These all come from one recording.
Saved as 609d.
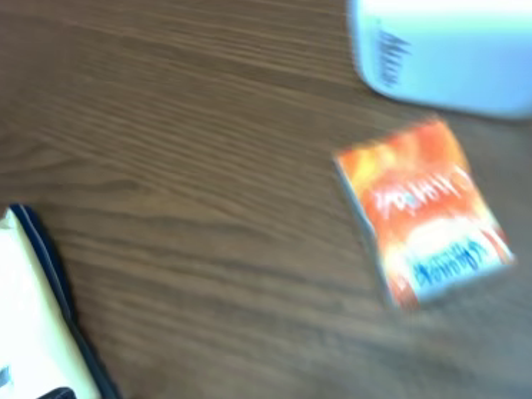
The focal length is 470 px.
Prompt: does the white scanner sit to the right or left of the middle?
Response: right

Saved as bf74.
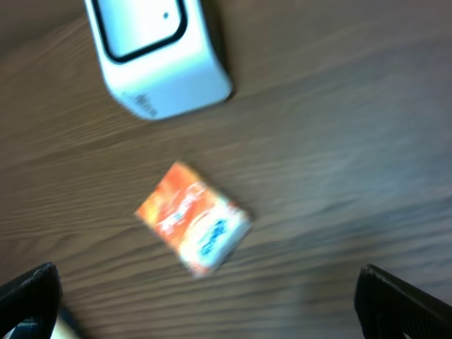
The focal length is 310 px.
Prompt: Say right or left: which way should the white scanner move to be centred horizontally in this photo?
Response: right

